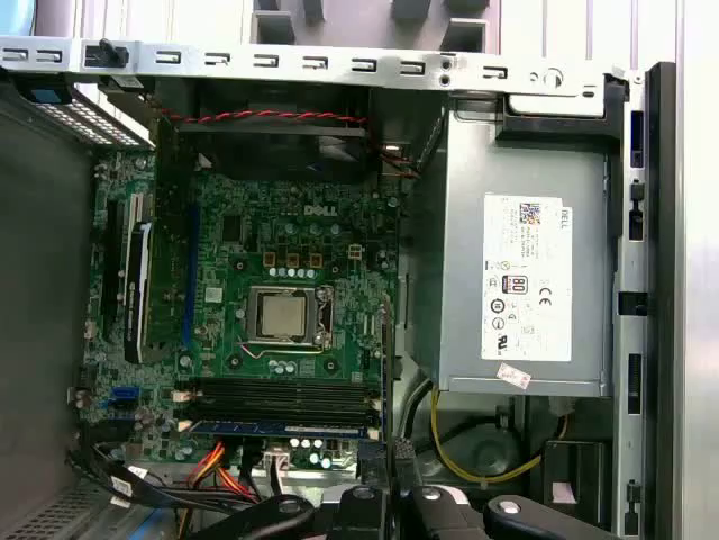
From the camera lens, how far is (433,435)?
0.320 metres

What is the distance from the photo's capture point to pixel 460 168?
21.4 cm

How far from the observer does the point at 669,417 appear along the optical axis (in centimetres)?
19.2

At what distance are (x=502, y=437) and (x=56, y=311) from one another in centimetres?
35.0

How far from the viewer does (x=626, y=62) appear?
1.244ft

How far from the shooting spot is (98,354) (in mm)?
344

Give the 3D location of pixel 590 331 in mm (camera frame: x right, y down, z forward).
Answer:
(110, 27, 209)

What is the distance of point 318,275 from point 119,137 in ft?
0.587

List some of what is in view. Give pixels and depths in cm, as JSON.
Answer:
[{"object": "grey power supply", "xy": [524, 282], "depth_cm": 21.0}]

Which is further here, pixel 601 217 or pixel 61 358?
pixel 61 358

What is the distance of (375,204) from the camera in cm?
35.5

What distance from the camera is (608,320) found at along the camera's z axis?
20.9 cm

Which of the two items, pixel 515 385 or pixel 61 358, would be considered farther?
pixel 61 358

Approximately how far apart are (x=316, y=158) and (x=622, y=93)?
0.159 meters

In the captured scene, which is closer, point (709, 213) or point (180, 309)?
point (709, 213)

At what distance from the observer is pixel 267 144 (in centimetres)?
24.4

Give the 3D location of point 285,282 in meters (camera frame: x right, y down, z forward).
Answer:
(-0.056, 0.006, 0.348)

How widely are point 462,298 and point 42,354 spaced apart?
0.943 ft
